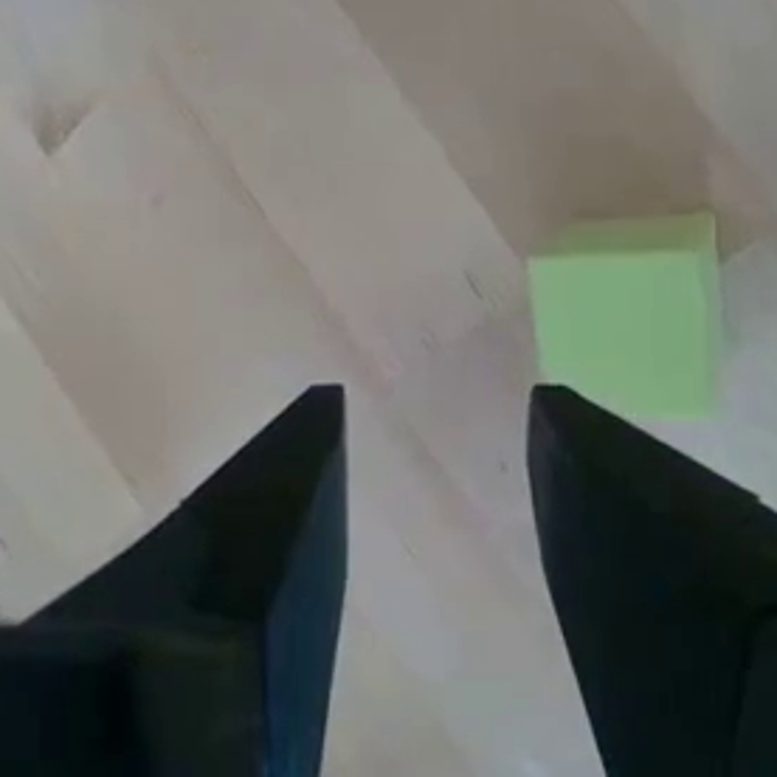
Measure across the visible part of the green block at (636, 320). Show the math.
Real size ≈ 3.3 cm
Edges: (535, 328), (720, 314)
Apparent size = √((720 − 535)² + (328 − 314)²) = 186 px
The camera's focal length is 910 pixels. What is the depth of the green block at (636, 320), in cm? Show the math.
Depth = focal length × real size ÷ apparent size = 910 × 3.3 ÷ 186 = 16.1 cm
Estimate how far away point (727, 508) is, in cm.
7.3
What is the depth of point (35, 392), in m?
0.27
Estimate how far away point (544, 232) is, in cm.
18.7
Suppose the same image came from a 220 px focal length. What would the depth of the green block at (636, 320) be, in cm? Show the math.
Depth = focal length × real size ÷ apparent size = 220 × 3.3 ÷ 186 = 3.9 cm
